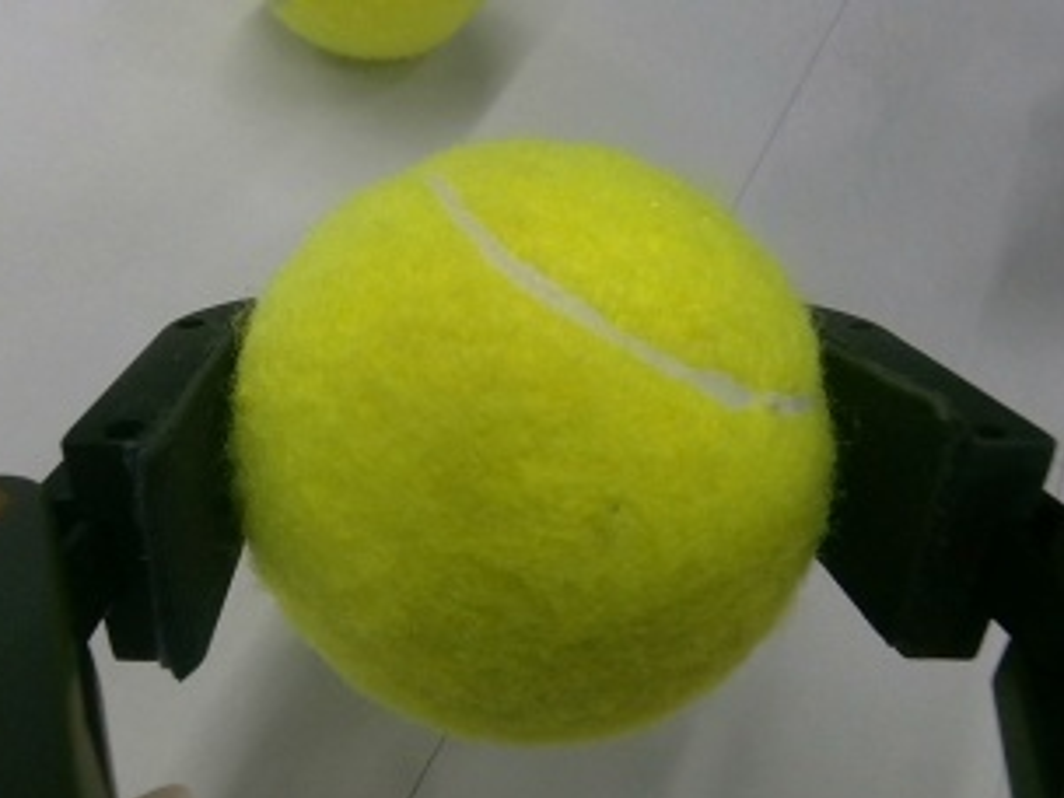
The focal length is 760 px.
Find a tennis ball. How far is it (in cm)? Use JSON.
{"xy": [530, 442], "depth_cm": 7.2}
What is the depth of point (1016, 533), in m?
0.08
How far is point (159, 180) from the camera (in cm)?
17.3
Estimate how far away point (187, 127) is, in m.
0.18
